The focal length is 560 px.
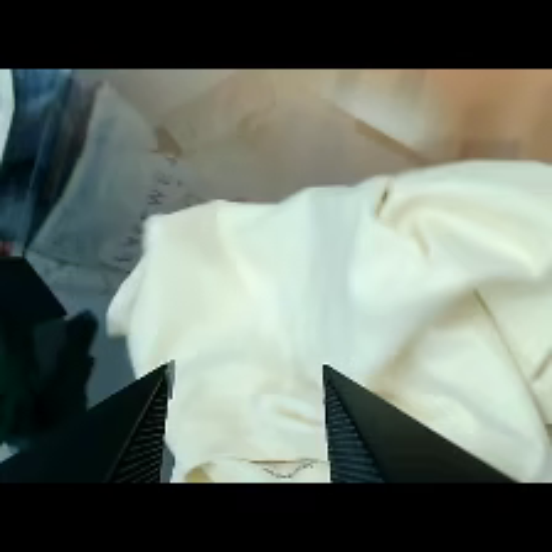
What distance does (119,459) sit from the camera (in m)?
0.132

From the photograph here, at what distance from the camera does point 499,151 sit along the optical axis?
33.5 centimetres

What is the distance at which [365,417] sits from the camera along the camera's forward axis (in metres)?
0.161

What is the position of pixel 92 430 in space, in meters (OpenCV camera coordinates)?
(-0.036, 0.030, 0.137)

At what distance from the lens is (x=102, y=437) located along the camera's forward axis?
13.4 cm

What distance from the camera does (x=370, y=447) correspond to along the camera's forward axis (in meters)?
0.149

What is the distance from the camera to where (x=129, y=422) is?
0.144 meters

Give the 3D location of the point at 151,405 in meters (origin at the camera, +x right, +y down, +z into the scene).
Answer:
(-0.025, 0.028, 0.160)

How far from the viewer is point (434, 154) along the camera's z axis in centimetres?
37.1

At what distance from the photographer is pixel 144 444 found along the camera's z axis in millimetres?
158

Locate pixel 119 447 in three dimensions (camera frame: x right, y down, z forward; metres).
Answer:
(-0.028, 0.033, 0.132)

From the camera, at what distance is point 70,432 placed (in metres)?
0.136

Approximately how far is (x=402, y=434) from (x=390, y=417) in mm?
11

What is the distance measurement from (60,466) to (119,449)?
0.044 ft

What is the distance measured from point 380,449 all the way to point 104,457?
0.226ft
